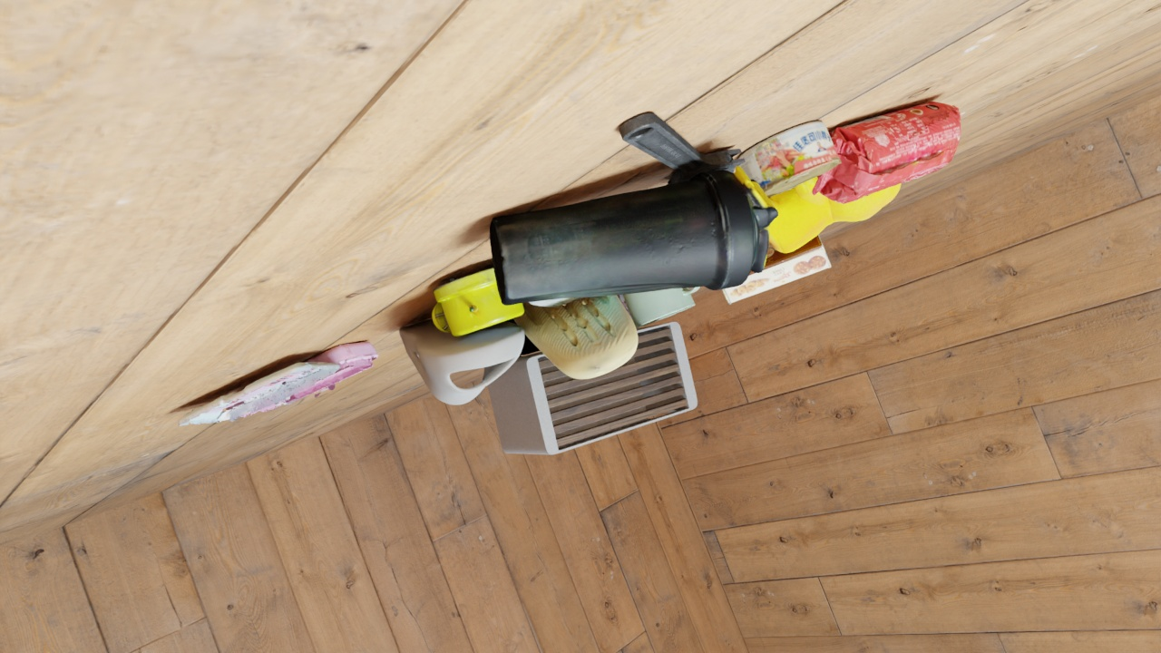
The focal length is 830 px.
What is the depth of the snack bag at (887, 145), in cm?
84.0
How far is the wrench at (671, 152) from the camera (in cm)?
63.8
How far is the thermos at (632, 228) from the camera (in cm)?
65.4
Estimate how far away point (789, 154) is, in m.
0.745
